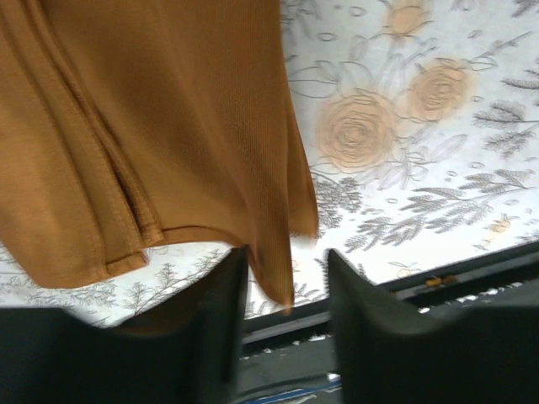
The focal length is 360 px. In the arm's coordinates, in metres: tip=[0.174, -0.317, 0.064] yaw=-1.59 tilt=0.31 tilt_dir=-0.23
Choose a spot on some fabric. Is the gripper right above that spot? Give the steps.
Fabric: pixel (119, 147)
Spot straight below the gripper: (283, 229)
Gap right in the picture ≈ -0.078 m
Gap up in the picture ≈ 0.027 m
Picture right, in the arm's axes = (cos(yaw), sin(yaw)) = (cos(-1.59), sin(-1.59)) = (-0.019, -1.000)
Picture up, in the arm's axes = (-sin(yaw), cos(yaw)) = (1.000, -0.019)
Move = gap right × picture right + gap up × picture up = -0.078 × (-0.019, -1.000) + 0.027 × (1.000, -0.019) = (0.028, 0.077) m
Target = tip + move = (0.174, -0.317) + (0.028, 0.077) = (0.202, -0.240) m
Distance to move = √(0.028² + 0.077²) = 0.082 m
Lined up (within 0.02 m)? 0.082 ≥ 0.02, so no
